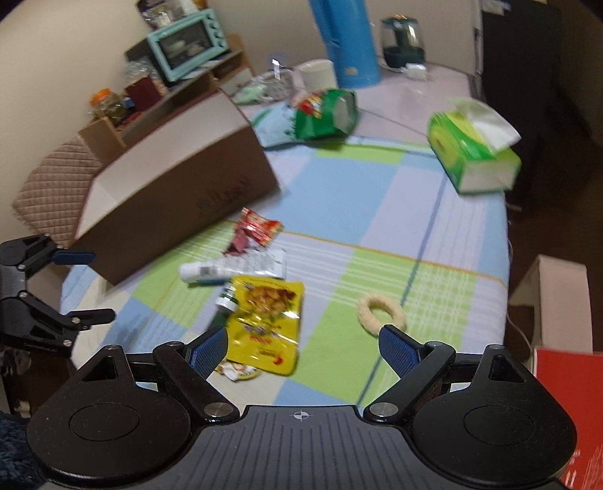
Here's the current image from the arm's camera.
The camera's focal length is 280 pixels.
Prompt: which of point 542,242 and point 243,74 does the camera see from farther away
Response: point 243,74

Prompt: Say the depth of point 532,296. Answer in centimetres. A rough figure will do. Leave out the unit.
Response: 75

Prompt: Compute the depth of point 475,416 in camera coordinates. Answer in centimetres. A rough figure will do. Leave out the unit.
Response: 5

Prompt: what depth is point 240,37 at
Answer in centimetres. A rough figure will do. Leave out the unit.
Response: 116

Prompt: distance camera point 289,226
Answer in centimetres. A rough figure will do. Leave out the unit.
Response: 38

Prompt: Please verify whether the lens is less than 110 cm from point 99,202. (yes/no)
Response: Yes

